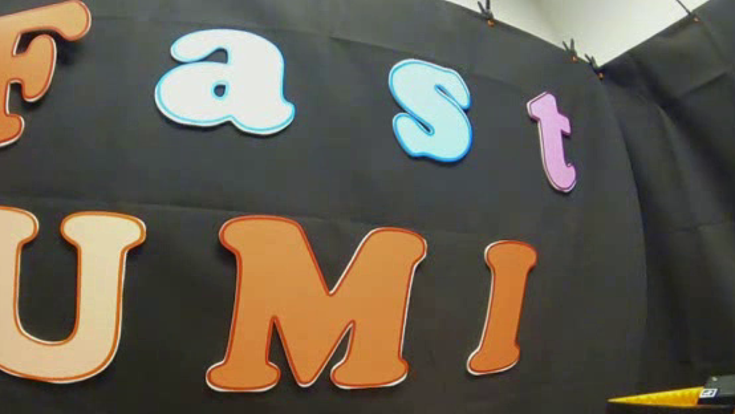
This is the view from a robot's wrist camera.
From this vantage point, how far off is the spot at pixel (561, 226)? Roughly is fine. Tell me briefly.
Somewhere near 854 millimetres.
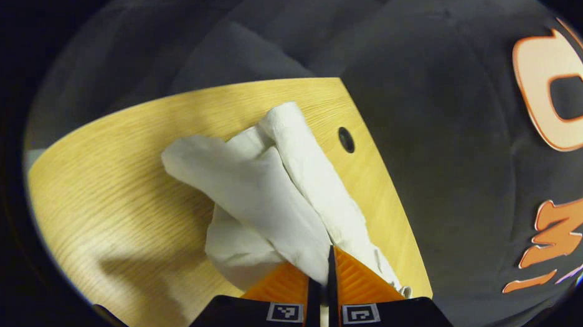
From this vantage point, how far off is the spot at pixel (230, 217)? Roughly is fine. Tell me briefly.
Somewhere near 128 millimetres.
